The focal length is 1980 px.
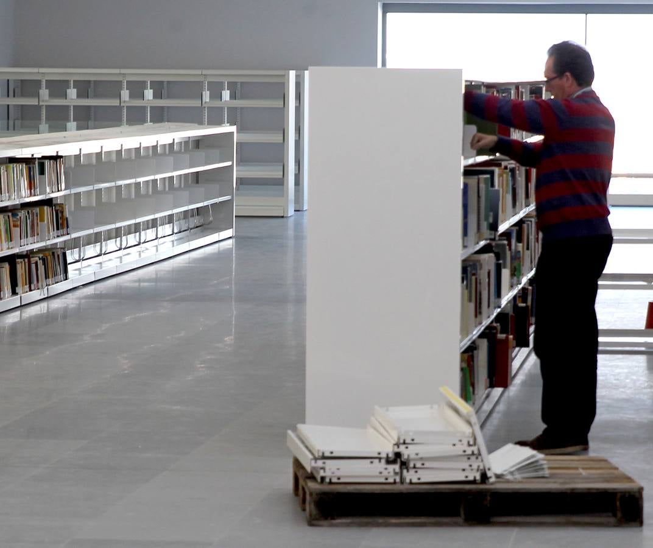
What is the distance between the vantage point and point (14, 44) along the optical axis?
2977cm

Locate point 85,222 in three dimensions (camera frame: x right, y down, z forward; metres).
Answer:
(-1.97, -0.42, 16.21)

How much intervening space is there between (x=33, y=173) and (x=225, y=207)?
738 cm

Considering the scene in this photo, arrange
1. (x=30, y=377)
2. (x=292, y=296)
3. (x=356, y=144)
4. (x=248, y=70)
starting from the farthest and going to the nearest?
(x=248, y=70)
(x=292, y=296)
(x=30, y=377)
(x=356, y=144)

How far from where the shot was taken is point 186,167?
65.1ft

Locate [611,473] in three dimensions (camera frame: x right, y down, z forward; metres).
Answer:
(0.93, 0.65, 6.49)

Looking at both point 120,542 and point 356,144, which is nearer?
point 120,542

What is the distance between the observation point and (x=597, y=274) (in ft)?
24.7

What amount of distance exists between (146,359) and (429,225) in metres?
4.15

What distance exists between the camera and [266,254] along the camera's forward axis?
1916cm

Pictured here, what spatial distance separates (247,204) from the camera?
25.4 metres

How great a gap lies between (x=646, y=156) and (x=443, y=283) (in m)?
23.6

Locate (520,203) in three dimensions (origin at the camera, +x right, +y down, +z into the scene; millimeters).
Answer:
(1007, -368, 10276)

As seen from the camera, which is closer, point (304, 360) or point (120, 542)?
point (120, 542)

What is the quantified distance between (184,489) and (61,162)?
849cm

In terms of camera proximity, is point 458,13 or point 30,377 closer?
point 30,377

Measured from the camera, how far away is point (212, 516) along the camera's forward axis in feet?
20.9

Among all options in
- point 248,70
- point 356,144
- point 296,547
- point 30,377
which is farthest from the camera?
point 248,70

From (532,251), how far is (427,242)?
4.06m

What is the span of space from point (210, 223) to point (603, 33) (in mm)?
9577

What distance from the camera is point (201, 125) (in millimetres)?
21180

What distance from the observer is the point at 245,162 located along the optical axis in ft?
94.0

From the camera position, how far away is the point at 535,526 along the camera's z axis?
6.21 meters
